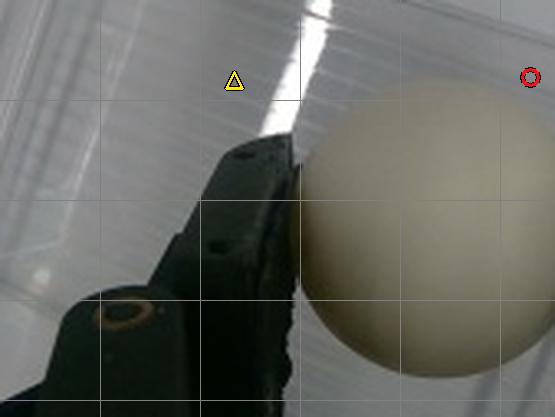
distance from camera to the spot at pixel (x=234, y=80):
28.6 cm.
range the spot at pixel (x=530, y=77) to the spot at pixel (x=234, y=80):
11.5 cm.
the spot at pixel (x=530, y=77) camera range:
24.7 cm.
